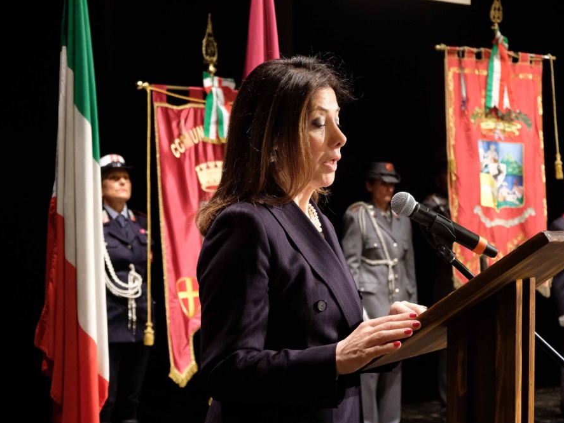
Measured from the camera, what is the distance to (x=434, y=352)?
537 cm

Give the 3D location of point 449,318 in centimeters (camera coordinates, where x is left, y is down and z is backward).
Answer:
(-27, 17, -114)

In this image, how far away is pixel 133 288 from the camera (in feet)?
13.4

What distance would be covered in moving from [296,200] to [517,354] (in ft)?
1.79

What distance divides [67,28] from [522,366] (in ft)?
8.05

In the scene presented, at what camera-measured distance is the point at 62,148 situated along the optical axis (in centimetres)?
287

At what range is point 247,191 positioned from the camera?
1.33 meters

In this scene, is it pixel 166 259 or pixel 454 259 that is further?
pixel 166 259

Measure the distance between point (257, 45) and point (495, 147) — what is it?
172 cm

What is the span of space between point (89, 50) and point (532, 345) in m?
2.35

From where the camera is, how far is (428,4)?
4.79 m

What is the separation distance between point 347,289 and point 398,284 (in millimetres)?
3178

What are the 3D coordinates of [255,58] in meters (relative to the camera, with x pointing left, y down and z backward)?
(0.12, -0.68, -3.14)

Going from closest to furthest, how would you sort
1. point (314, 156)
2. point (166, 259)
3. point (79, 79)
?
1. point (314, 156)
2. point (79, 79)
3. point (166, 259)

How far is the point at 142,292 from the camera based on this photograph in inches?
162

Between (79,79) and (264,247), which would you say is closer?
(264,247)

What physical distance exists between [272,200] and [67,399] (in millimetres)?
1836

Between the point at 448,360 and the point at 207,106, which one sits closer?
the point at 448,360

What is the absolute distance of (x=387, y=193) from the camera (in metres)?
4.55

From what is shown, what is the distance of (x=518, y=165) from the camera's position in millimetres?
4203

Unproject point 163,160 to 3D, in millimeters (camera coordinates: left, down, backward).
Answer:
(640, -276, -3826)

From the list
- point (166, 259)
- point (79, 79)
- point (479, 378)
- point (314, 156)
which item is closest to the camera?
point (479, 378)

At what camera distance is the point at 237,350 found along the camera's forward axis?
1162 mm
